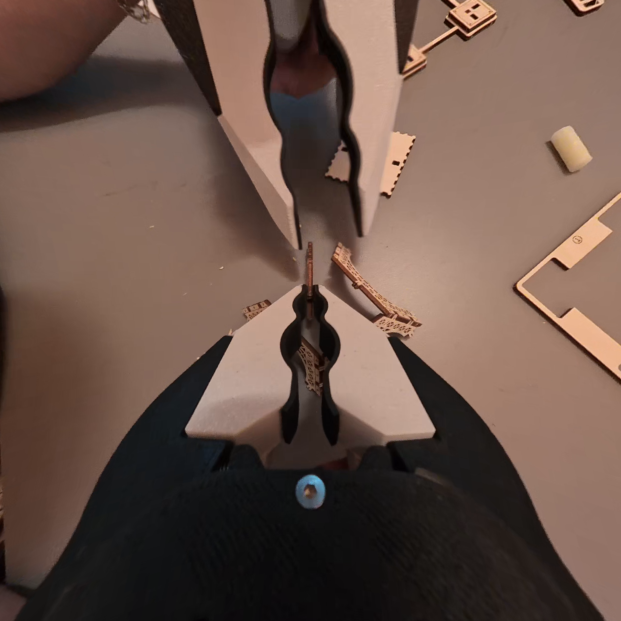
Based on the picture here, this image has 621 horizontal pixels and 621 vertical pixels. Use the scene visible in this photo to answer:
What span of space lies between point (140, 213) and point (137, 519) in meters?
0.206

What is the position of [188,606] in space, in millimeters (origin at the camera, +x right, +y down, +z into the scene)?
(-18, 43, 37)

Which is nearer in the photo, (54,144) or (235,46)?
(235,46)

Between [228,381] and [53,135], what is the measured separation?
0.291m

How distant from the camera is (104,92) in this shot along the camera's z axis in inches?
8.71

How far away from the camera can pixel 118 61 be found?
8.93 inches

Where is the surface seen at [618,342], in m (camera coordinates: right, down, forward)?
(0.162, 0.017, 0.137)

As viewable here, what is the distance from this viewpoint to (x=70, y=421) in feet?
0.546

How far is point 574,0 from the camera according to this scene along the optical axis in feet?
0.583

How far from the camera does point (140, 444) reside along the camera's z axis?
6.1cm

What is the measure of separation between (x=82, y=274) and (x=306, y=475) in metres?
0.220

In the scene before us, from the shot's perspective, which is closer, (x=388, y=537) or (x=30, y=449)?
(x=388, y=537)

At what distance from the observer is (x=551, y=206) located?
0.156 metres

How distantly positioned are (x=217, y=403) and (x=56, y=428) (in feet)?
0.574

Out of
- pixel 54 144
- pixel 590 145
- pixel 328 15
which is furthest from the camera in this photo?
pixel 54 144

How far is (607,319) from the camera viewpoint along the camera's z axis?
140mm

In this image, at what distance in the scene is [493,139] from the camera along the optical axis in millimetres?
169
